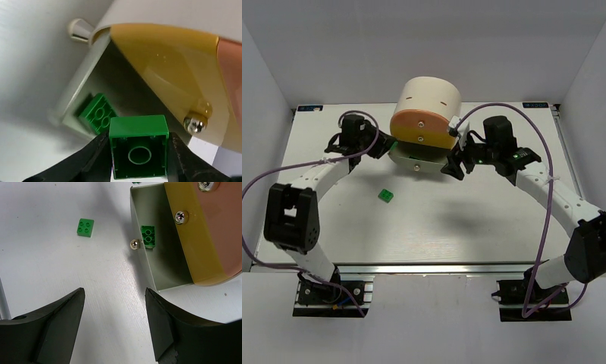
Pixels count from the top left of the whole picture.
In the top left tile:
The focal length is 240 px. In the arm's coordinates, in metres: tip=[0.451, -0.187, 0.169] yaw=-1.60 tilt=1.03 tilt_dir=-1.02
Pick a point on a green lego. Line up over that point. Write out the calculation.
Green lego: pixel (139, 147)
Where the gripper would land: (140, 136)
Error right in the image ≈ -0.014 m
Error up in the image ≈ 0.004 m
Image right, in the arm's axes = (cos(yaw), sin(yaw)) = (cos(-1.60), sin(-1.60)) = (-0.029, -1.000)
Image up, in the arm's axes = (-sin(yaw), cos(yaw)) = (1.000, -0.029)
Move = error right × image right + error up × image up = -0.014 × (-0.029, -1.000) + 0.004 × (1.000, -0.029) = (0.004, 0.014) m
New position = tip + move = (0.451, -0.187) + (0.004, 0.014) = (0.455, -0.173) m
Length of the move = √(0.004² + 0.014²) = 0.015 m
Already lined up (within 0.02 m)? 0.015 < 0.02, so yes
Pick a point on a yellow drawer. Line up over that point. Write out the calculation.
Yellow drawer: pixel (172, 76)
Where the gripper would land: (140, 136)
Error right in the image ≈ 0.047 m
Error up in the image ≈ 0.027 m
Image right, in the arm's axes = (cos(yaw), sin(yaw)) = (cos(-1.60), sin(-1.60)) = (-0.029, -1.000)
Image up, in the arm's axes = (-sin(yaw), cos(yaw)) = (1.000, -0.029)
Move = error right × image right + error up × image up = 0.047 × (-0.029, -1.000) + 0.027 × (1.000, -0.029) = (0.026, -0.048) m
New position = tip + move = (0.451, -0.187) + (0.026, -0.048) = (0.477, -0.235) m
Length of the move = √(0.026² + (-0.048)²) = 0.055 m
Already lined up (within 0.02 m)? 0.055 ≥ 0.02, so no
